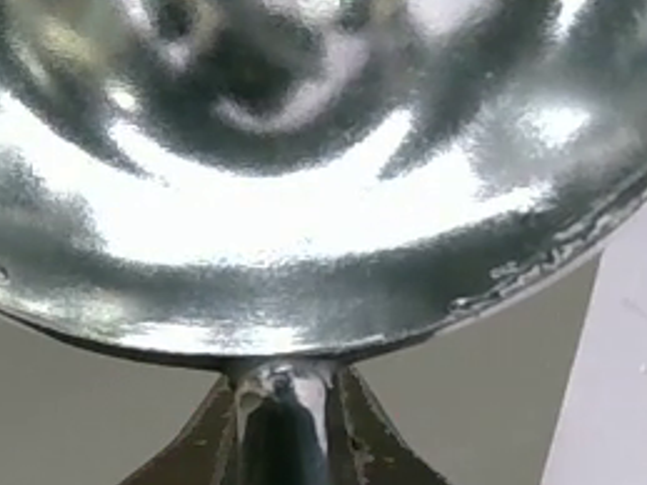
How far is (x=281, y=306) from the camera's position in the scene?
2.94 inches

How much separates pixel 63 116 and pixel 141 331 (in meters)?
0.02

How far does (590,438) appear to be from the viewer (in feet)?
1.66

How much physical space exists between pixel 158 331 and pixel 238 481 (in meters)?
0.03

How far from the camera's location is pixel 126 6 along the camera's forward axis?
0.07 meters

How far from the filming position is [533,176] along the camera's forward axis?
0.07 metres

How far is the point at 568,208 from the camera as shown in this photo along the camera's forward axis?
0.07 m

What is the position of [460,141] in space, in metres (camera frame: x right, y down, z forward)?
(0.010, -0.007, 0.072)

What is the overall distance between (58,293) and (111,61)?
18 mm

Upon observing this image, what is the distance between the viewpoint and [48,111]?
2.75 inches

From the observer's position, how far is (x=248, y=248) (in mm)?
74

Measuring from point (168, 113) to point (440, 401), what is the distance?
389mm

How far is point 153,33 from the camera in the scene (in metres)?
0.07

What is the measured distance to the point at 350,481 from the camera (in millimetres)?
99

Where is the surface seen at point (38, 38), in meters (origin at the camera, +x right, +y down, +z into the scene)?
(-0.020, -0.014, 0.068)

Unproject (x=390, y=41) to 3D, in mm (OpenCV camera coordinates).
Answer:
(5, -14, 69)
